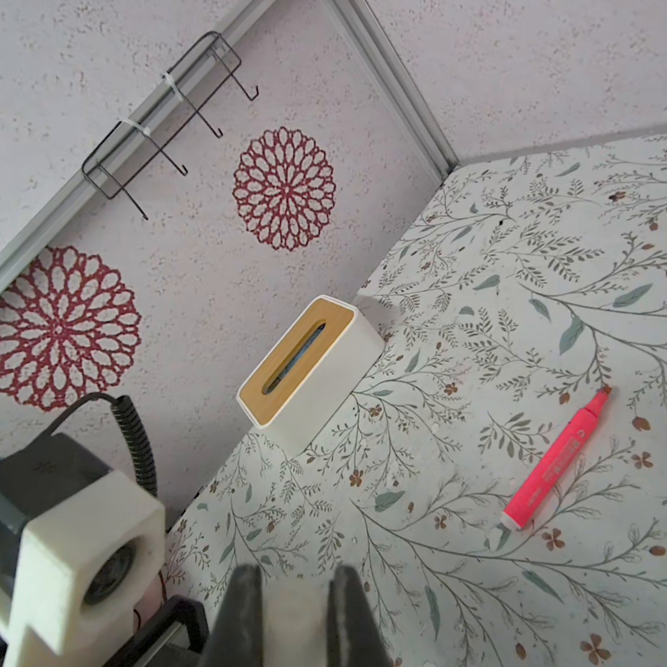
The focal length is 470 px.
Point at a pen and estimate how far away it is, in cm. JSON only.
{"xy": [578, 432], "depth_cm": 33.8}
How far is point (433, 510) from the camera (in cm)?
39.2
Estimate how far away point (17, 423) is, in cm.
62.1
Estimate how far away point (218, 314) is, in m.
0.71
